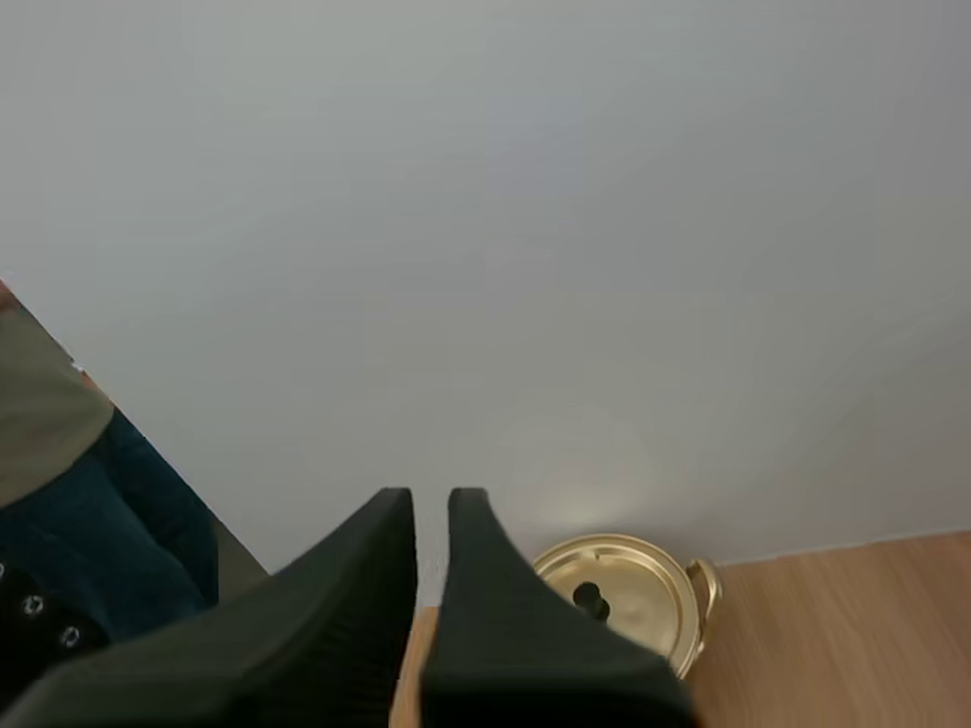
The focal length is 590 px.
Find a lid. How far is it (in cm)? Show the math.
Pixel: (622, 580)
Opposite edges: (565, 543), (699, 632)
Apparent size = sqrt((699 - 565)^2 + (632 - 543)^2) = 161 px
Physical size ≈ 13.8 cm
Distance = focal length * physical size / apparent size = 590 * 13.8 / 161 = 50.6 cm
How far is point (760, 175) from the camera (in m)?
0.368
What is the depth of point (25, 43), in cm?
33.6
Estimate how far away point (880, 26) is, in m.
0.319
